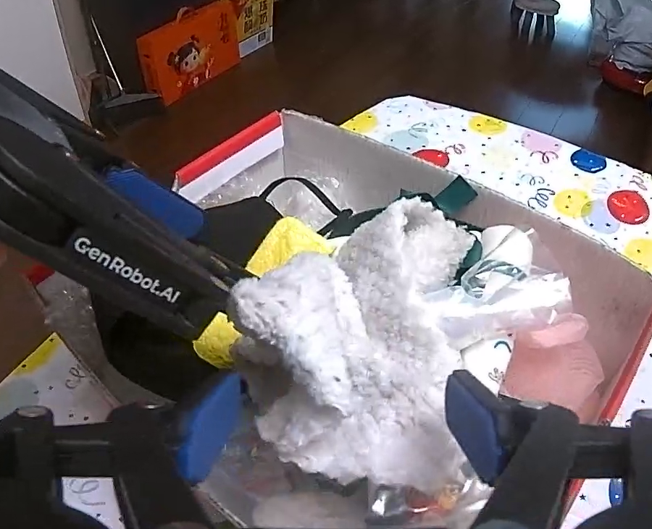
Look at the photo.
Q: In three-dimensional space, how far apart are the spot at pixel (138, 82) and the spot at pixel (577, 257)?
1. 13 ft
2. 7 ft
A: 2.
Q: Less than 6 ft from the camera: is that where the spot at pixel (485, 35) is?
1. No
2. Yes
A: 1.
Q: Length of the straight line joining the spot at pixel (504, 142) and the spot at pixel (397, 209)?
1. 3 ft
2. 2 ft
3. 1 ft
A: 3.
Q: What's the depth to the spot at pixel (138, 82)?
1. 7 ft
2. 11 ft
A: 1.
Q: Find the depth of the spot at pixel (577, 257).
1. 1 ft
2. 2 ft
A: 1.
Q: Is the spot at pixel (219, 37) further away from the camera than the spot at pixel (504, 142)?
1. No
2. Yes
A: 2.
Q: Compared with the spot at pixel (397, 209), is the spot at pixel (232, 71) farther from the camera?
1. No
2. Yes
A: 2.
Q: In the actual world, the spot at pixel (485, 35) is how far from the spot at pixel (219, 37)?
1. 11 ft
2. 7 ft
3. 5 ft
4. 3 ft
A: 3.
